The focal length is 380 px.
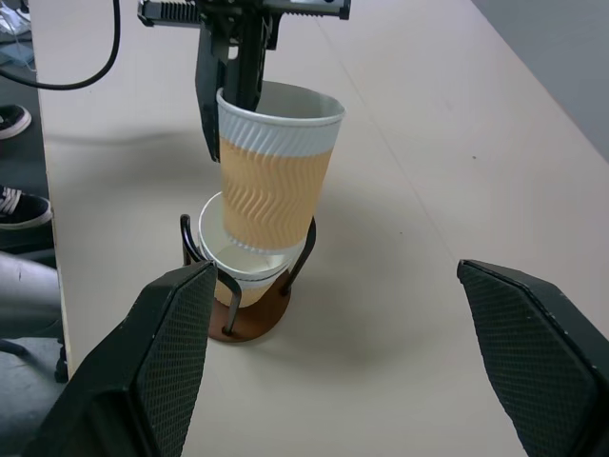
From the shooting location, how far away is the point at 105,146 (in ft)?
1.293

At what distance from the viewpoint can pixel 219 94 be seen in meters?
0.190

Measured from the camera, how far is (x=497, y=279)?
0.278ft

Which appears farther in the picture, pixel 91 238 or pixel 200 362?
pixel 91 238

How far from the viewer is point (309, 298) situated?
361mm

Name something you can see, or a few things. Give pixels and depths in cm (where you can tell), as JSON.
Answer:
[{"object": "paper cup", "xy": [234, 262], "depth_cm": 25.1}, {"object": "wire cup holder", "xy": [250, 319]}]

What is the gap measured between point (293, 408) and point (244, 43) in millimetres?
276

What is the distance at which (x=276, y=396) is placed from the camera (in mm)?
316

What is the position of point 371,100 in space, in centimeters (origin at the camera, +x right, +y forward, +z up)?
(10.2, 53.0, 18.1)

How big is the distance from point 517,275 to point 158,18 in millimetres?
240

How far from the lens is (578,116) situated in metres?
0.604

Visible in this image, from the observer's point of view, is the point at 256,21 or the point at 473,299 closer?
the point at 473,299

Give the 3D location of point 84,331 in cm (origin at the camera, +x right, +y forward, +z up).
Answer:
(-17.7, 30.7, -8.5)

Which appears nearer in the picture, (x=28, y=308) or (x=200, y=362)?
(x=200, y=362)

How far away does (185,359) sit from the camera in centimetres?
7.7

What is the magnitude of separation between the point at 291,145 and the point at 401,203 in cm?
29.8

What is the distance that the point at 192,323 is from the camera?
83mm

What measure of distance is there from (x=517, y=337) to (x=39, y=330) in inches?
22.80
